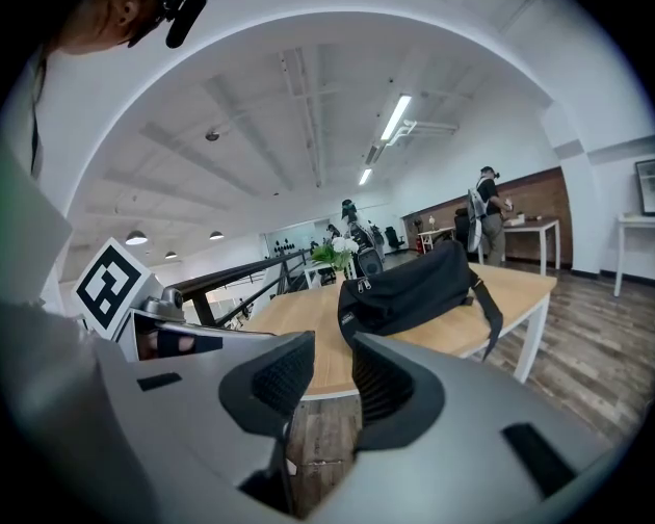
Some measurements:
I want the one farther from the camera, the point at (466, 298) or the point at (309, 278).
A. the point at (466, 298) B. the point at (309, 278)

B. the point at (309, 278)

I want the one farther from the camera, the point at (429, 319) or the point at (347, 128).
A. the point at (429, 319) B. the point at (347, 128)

B. the point at (347, 128)

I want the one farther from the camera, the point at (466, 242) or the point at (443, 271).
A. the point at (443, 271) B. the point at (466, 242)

B. the point at (466, 242)

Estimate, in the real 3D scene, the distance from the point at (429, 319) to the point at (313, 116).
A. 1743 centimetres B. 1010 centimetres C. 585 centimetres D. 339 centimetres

D. 339 centimetres

